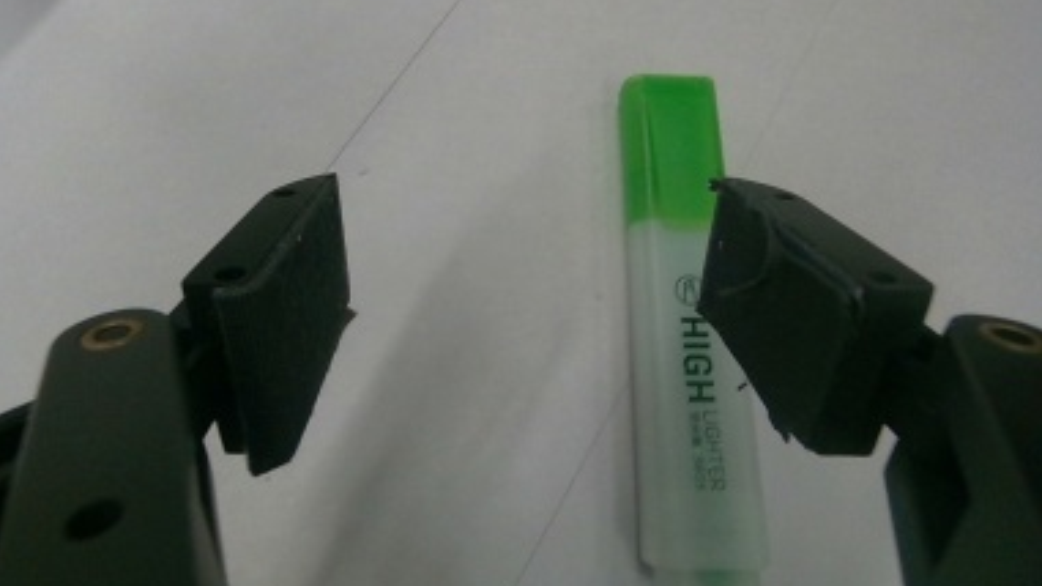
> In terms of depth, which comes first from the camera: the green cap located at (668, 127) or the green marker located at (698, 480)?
the green marker
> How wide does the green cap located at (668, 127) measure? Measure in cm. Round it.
roughly 2 cm
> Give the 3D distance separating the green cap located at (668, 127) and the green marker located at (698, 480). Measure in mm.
roughly 82 mm
